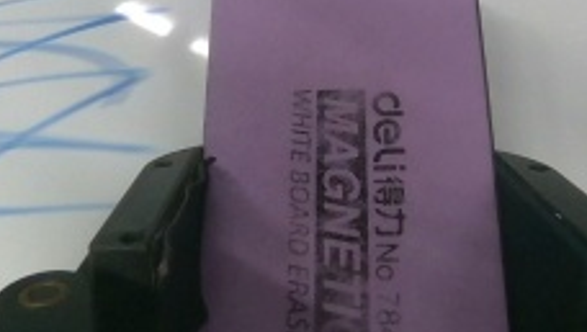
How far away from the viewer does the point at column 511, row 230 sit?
8.4cm
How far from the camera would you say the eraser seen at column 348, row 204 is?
8.5cm
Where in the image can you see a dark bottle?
not in the image
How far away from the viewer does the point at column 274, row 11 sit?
9.5cm
